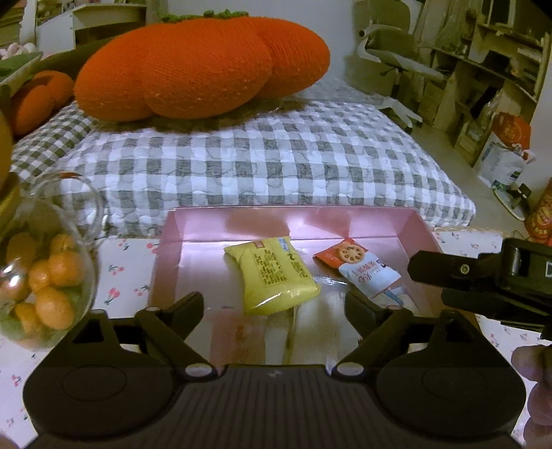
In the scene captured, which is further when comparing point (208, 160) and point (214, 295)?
point (208, 160)

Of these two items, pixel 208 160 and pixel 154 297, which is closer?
pixel 154 297

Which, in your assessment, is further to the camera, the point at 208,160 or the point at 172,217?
the point at 208,160

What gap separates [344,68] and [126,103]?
6.657 ft

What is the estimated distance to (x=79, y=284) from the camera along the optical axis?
17.5 cm

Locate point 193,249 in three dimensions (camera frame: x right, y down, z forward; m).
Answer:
(-0.078, 0.014, 0.242)

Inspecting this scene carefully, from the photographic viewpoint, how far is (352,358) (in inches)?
2.55

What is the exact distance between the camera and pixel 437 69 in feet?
4.95

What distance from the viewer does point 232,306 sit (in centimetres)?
20.6

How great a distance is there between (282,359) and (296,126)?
25.2 cm

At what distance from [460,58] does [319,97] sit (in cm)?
191.0

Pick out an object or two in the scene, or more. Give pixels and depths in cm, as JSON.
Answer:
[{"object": "yellow packet", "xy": [273, 276], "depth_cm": 19.0}, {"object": "pink box", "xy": [413, 235], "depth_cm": 25.2}, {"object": "big orange pumpkin cushion", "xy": [193, 69], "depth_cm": 19.0}, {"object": "grey checked quilt", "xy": [276, 155], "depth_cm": 25.9}, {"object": "cookie packet", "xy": [359, 273], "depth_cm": 21.5}, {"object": "office chair", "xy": [390, 52], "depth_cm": 117.3}]

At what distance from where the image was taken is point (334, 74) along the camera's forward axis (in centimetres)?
174.4

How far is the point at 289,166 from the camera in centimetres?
25.8

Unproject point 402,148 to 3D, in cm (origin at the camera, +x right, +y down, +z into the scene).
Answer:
(17.5, -11.7, 30.3)

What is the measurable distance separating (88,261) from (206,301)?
4.76 inches

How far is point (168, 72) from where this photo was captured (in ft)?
0.61

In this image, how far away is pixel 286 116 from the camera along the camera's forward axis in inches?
12.15
